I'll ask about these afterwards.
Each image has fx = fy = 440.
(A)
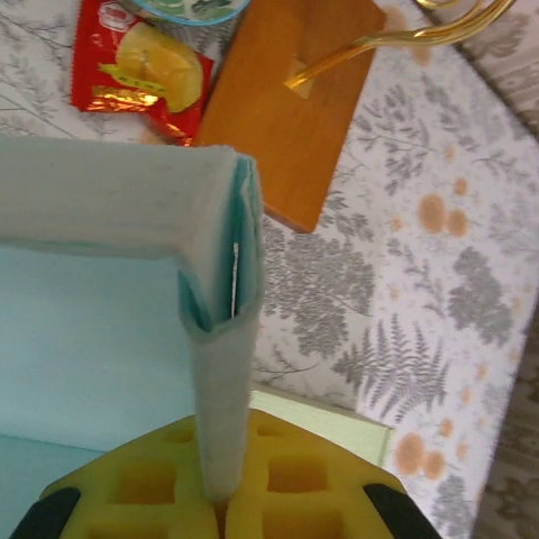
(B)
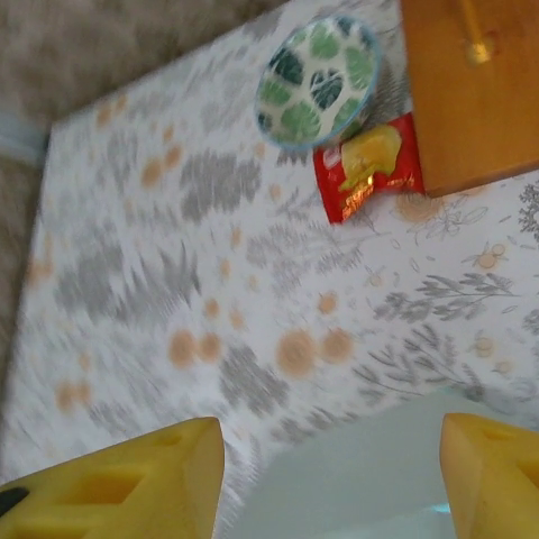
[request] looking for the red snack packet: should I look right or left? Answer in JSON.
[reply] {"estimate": "right"}
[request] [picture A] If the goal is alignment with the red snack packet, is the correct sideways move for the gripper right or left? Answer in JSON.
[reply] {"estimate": "left"}
